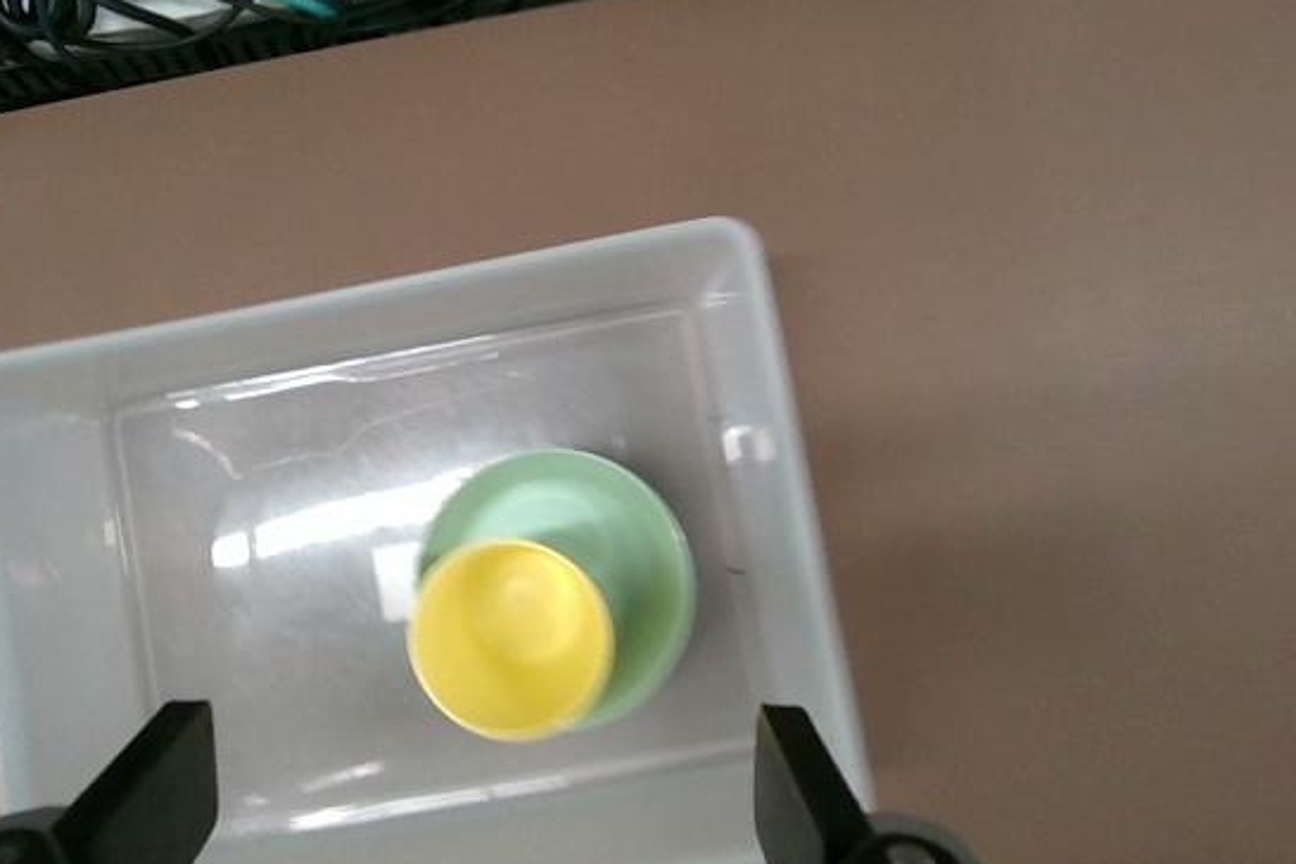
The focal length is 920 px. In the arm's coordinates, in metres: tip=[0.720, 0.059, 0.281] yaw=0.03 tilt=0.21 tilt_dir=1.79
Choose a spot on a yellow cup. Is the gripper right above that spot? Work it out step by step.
Yellow cup: pixel (513, 639)
Spot straight below the gripper: (541, 631)
Error right in the picture ≈ -0.011 m
Error up in the picture ≈ -0.004 m
Picture right, in the arm's axes = (cos(yaw), sin(yaw)) = (cos(0.03), sin(0.03)) = (1.000, 0.030)
Picture up, in the arm's axes = (-sin(yaw), cos(yaw)) = (-0.030, 1.000)
Move = error right × picture right + error up × picture up = -0.011 × (1.000, 0.030) + (-0.004) × (-0.030, 1.000) = (-0.011, -0.004) m
Goal = tip + move = (0.720, 0.059) + (-0.011, -0.004) = (0.709, 0.055) m
Length of the move = √((-0.011)² + (-0.004)²) = 0.012 m
Lined up (within 0.02 m)? 0.012 < 0.02, so yes
